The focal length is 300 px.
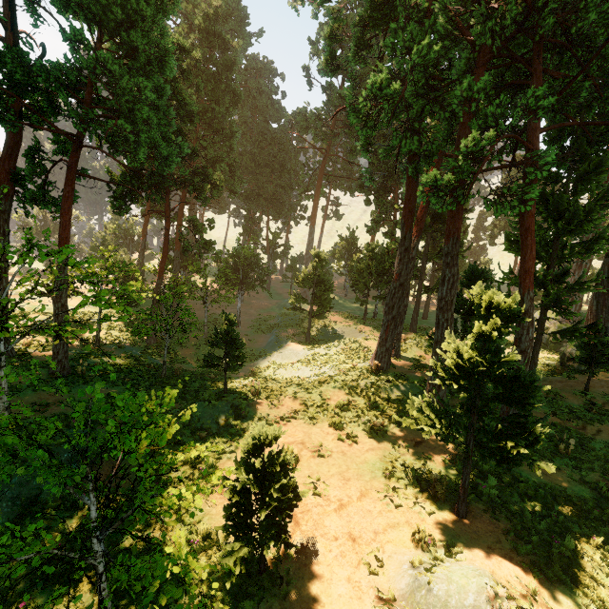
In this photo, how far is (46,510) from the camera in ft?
25.8

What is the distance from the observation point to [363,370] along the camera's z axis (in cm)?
1625

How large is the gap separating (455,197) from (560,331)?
1130 centimetres

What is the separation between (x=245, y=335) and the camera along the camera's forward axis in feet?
105

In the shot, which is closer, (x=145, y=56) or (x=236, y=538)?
(x=236, y=538)

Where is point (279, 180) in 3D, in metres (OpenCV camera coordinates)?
(-3.99, -19.66, 48.22)

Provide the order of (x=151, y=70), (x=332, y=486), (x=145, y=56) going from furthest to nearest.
1. (x=151, y=70)
2. (x=145, y=56)
3. (x=332, y=486)

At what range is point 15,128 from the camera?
49.3 feet

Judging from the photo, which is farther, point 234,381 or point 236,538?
point 234,381

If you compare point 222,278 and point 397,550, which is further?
point 222,278

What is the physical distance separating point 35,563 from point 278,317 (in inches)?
1356

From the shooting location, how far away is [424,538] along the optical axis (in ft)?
24.8

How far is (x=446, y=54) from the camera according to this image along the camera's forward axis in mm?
11633

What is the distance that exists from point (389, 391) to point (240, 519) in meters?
10.0

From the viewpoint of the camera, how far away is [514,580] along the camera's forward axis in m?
6.42

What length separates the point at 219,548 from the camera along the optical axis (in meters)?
7.29

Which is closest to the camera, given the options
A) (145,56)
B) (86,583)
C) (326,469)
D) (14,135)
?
(86,583)

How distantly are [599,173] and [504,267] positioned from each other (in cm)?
7116

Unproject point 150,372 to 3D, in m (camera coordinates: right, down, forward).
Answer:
(-9.88, 4.37, 19.58)

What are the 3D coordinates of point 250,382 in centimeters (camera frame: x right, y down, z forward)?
(-292, 421, 1655)

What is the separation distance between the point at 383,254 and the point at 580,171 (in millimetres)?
23569

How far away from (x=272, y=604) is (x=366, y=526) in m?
2.89

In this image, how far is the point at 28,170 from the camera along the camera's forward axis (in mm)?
14492
